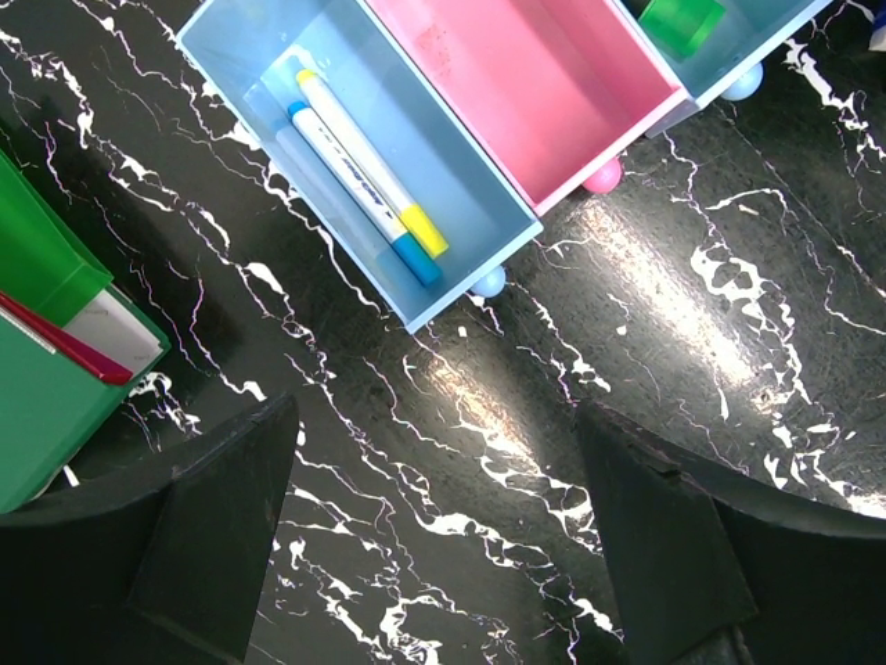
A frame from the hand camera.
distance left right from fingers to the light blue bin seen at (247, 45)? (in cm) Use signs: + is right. -10.0
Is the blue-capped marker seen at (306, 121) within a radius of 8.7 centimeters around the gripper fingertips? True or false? False
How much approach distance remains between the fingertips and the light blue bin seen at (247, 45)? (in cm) 20.5
